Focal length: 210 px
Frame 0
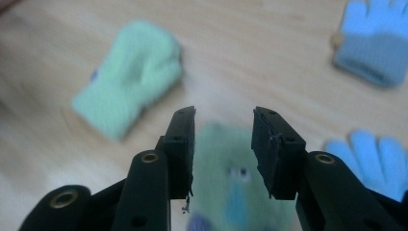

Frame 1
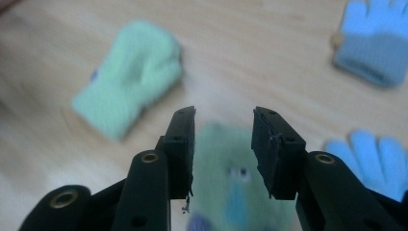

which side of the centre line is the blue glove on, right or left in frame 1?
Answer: Right.
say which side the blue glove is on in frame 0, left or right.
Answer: Right.
